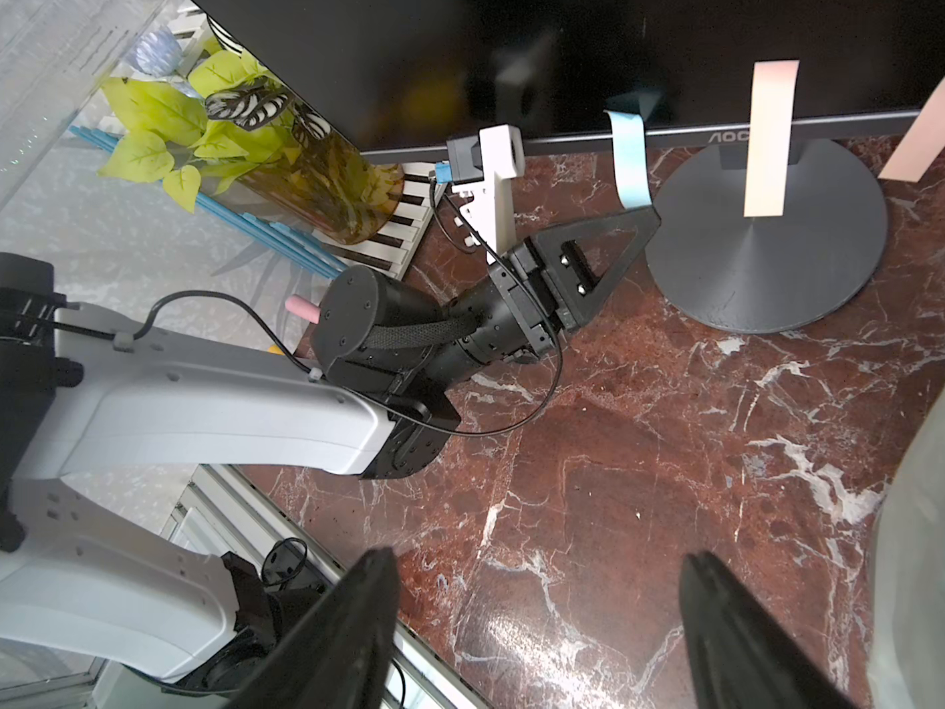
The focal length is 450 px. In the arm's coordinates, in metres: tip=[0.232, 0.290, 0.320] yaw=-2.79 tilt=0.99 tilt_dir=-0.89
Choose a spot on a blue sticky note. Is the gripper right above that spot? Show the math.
Blue sticky note: pixel (627, 125)
Where the gripper would land: (714, 552)
Gap right in the image ≈ 0.005 m (measured parallel to the ground, though from here the point appears left of the landing spot)
Gap up in the image ≈ 0.223 m
Image right, in the arm's axes = (cos(yaw), sin(yaw)) = (cos(-2.79), sin(-2.79)) = (-0.939, -0.344)
Image up, in the arm's axes = (-sin(yaw), cos(yaw)) = (0.344, -0.939)
Move = gap right * image right + gap up * image up = 0.005 * (-0.939, -0.344) + 0.223 * (0.344, -0.939) = (0.072, -0.211) m
Goal = tip + move = (0.232, 0.290) + (0.072, -0.211) = (0.304, 0.079) m
Distance to move = sqrt(0.072^2 + (-0.211)^2) = 0.223 m
Lined up (within 0.02 m)? 0.223 >= 0.02, so no
